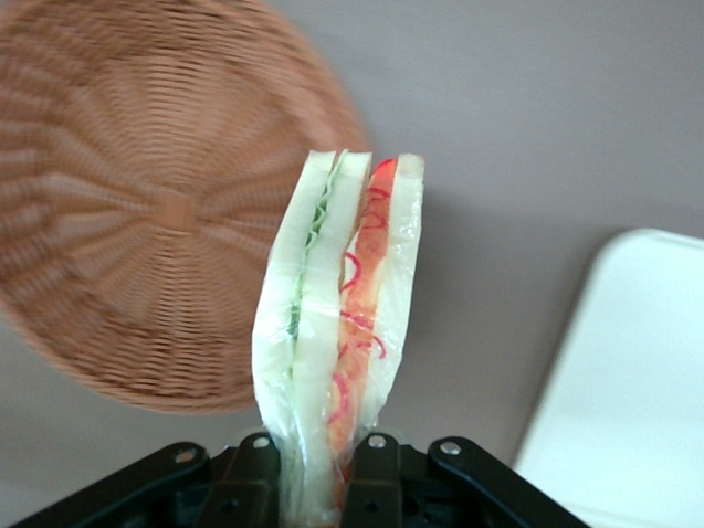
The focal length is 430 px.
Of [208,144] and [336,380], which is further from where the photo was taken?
[208,144]

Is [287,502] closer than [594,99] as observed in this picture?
Yes

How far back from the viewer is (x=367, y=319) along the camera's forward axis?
136mm

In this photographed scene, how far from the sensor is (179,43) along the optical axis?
28.3 centimetres

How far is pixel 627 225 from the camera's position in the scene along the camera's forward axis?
0.989ft

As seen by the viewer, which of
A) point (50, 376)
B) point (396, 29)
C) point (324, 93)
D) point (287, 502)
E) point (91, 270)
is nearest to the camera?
point (287, 502)

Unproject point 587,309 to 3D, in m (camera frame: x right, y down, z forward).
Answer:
(0.177, 0.035, 0.319)

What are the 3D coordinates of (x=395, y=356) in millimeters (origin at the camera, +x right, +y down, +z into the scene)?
(14, 29, 135)

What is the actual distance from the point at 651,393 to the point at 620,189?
168mm

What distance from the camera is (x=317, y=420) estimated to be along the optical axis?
12.4cm

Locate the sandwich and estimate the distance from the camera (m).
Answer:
[336,330], 0.133 m

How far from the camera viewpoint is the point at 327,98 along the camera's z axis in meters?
0.24

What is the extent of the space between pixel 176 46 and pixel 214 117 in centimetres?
5.0

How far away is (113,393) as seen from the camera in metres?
0.32

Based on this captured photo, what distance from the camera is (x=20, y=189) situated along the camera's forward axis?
1.034 feet

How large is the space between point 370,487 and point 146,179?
11.65 inches

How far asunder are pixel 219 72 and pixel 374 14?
0.11m

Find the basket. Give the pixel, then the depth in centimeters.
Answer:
(132,220), 32.6 centimeters

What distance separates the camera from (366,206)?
15.9 centimetres
